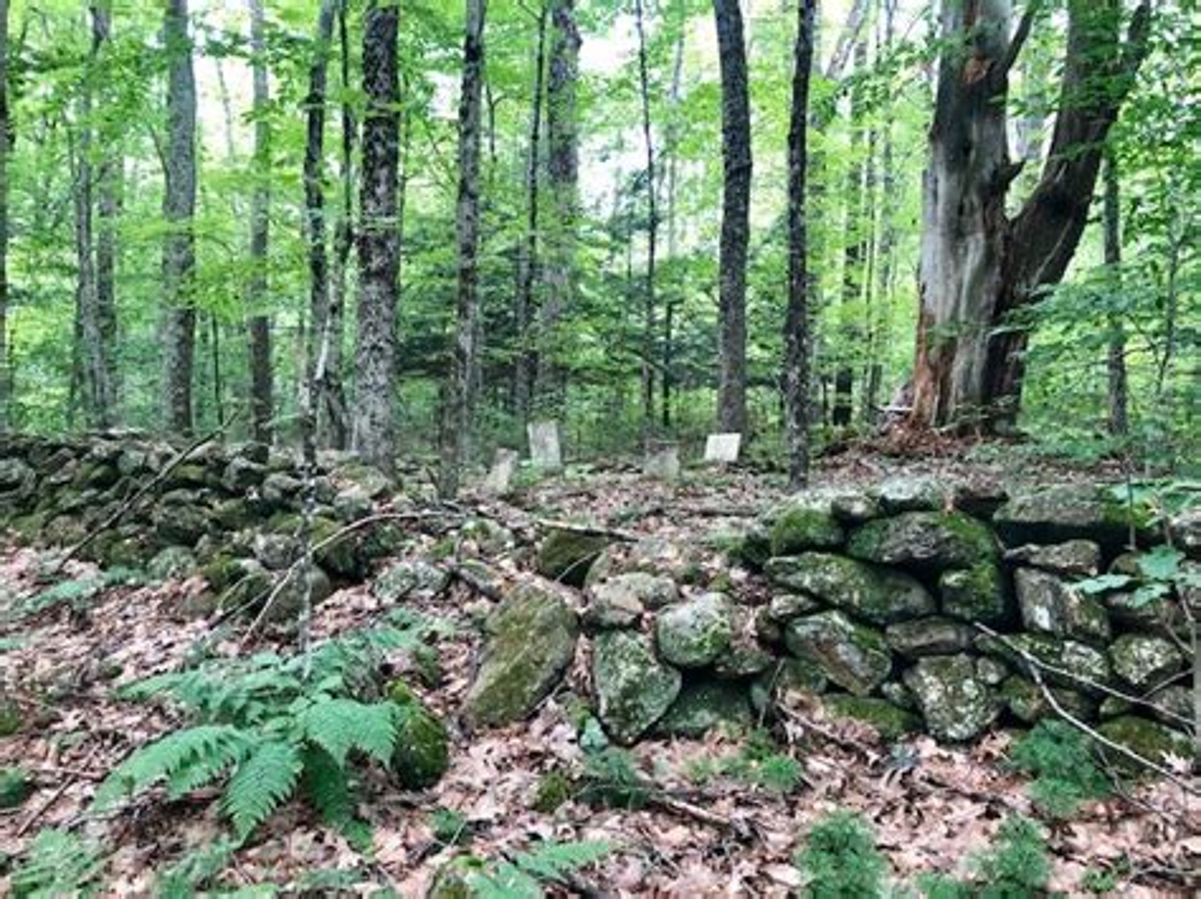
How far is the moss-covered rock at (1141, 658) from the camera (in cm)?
366.9
